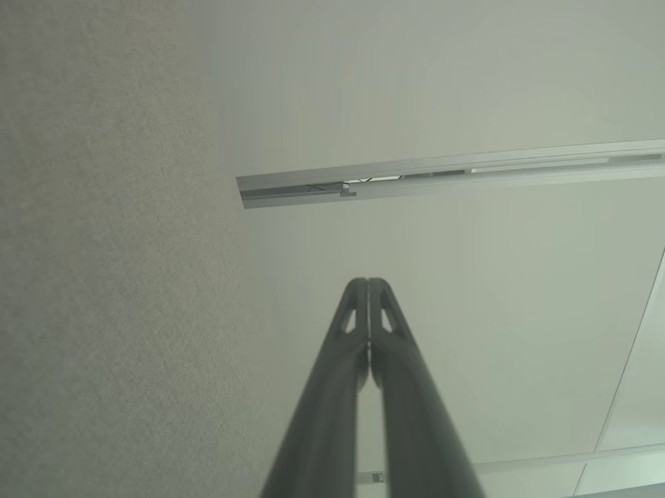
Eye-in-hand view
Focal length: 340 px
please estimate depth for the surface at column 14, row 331 5.5 inches
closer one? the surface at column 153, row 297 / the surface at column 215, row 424 the surface at column 153, row 297
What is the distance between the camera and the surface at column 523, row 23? 20.9 inches
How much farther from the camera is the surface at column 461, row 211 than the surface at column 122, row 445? 18.9 inches
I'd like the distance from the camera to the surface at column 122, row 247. 7.8 inches
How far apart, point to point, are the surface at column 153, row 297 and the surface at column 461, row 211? 23.2 inches
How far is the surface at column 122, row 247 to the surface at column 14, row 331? 2.7 inches
